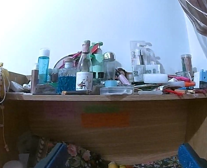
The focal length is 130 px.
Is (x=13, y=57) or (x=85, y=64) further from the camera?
(x=13, y=57)

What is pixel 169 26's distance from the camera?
2.015 ft

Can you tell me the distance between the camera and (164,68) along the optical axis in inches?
23.58

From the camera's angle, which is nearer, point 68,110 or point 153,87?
point 153,87

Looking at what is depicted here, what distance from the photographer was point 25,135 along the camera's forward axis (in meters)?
0.446

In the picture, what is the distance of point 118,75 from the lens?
48.2 centimetres

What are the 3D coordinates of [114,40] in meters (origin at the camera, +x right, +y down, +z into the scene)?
(0.044, -0.201, 0.593)

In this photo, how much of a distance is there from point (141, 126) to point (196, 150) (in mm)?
297

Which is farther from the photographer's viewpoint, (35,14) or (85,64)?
(35,14)

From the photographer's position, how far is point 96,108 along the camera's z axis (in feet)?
1.802

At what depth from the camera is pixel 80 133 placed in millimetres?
541

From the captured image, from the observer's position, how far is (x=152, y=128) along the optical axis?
0.557m

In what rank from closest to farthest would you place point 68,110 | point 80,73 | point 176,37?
point 80,73 → point 68,110 → point 176,37

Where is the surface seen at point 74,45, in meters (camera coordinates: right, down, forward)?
(-0.132, -0.175, 0.581)

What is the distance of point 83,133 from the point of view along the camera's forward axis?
54.2 cm

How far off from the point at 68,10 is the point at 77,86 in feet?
1.454

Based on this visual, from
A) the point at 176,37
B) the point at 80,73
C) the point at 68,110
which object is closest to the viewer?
the point at 80,73

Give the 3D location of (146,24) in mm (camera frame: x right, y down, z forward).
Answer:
(202, -307, 607)

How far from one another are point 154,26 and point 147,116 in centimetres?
45.2

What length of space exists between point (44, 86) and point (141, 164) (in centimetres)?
52.8

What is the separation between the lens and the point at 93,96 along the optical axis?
351 mm

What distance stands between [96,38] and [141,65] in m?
0.233

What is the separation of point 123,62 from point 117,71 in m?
0.117
